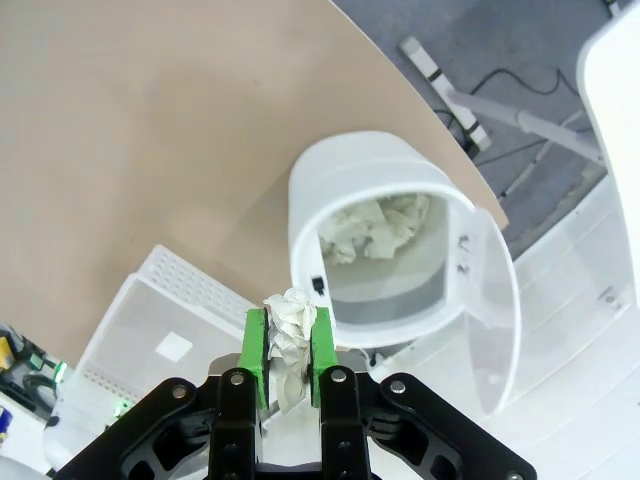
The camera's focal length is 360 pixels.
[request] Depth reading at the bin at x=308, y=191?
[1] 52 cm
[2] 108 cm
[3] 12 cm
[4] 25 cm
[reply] [4]
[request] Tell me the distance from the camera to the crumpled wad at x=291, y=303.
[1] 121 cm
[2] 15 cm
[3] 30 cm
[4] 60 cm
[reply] [2]
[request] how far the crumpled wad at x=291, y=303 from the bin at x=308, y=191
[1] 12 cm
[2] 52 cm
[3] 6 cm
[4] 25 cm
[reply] [1]
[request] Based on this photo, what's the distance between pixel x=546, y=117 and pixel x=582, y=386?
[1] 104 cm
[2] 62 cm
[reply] [1]
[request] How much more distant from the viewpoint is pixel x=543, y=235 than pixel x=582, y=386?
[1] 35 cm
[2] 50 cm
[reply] [2]
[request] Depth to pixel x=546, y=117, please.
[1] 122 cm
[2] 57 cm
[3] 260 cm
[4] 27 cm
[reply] [1]
